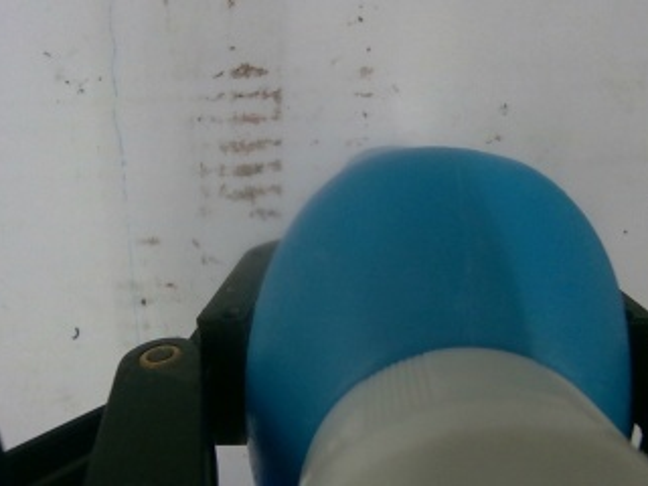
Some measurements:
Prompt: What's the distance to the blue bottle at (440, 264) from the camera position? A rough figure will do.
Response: It's about 0.07 meters away.

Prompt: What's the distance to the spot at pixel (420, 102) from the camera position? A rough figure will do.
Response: It's about 0.20 meters away.

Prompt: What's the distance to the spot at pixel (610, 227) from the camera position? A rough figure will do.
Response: It's about 0.20 meters away.

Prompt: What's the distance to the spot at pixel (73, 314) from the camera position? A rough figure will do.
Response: It's about 0.24 meters away.

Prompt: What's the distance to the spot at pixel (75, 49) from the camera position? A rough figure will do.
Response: It's about 0.21 meters away.

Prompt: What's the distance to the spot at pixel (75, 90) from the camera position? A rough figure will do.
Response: It's about 0.22 meters away.

